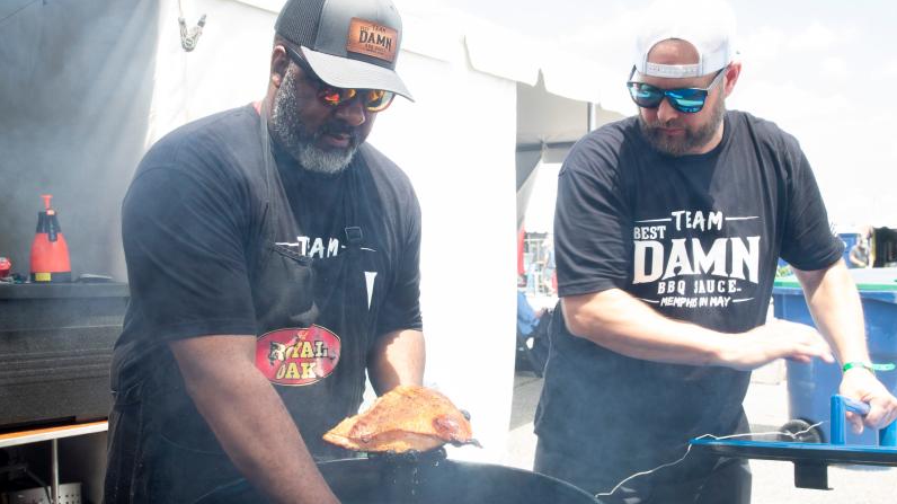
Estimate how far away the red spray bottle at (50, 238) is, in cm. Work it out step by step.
Endpoints: (49, 194), (49, 281)
Real size ≈ 38.4 cm
Size in pixels = 281 − 194 = 87 px
Focal length ≈ 690 px
Distance = focal length × real size / size in pixels = 690 × 38.4 / 87 = 304.6 cm
